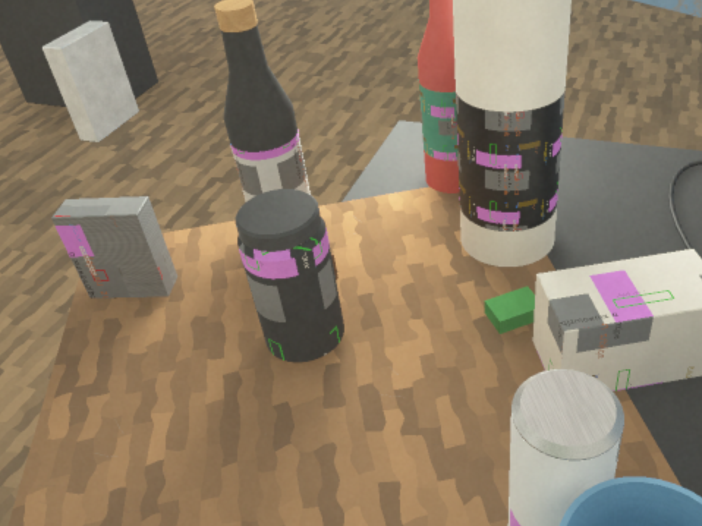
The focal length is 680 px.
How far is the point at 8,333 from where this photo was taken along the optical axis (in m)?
1.926

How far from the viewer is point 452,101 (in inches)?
25.08

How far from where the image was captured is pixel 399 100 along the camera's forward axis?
2.715m

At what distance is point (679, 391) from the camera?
1.572 feet

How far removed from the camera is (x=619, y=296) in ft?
1.507

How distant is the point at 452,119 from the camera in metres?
0.649

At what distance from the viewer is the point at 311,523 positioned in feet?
1.459

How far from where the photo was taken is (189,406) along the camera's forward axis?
0.532 metres

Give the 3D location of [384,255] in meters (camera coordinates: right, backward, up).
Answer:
(0.033, -0.640, 0.008)

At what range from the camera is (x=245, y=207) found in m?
0.498

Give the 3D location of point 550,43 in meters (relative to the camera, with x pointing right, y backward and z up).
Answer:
(0.144, -0.477, 0.159)

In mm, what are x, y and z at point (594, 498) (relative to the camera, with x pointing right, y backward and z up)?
(116, -321, -111)
